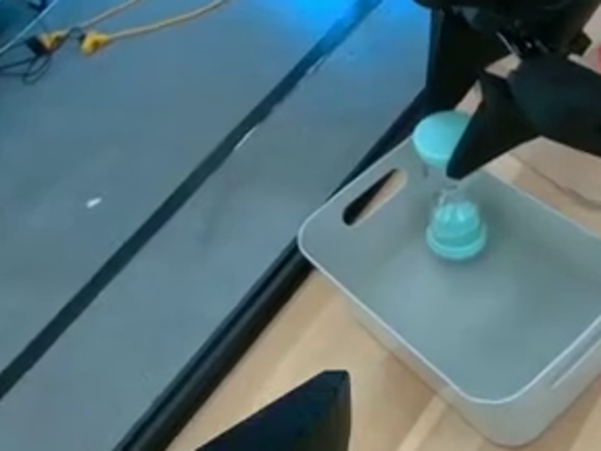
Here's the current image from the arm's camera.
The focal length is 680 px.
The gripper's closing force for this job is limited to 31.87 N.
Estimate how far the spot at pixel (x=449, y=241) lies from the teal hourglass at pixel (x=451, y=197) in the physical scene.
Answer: That's roughly 3.3 centimetres.
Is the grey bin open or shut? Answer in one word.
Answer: Open
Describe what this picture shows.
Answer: A black gripper is at a teal-ended hourglass over a grey plastic bin on a wooden table, with a grey floor and some cables beyond.
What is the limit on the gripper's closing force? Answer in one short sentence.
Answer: The closing force is limited to 31.87 N.
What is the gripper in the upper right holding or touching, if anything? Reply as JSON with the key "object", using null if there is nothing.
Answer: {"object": "teal hourglass"}
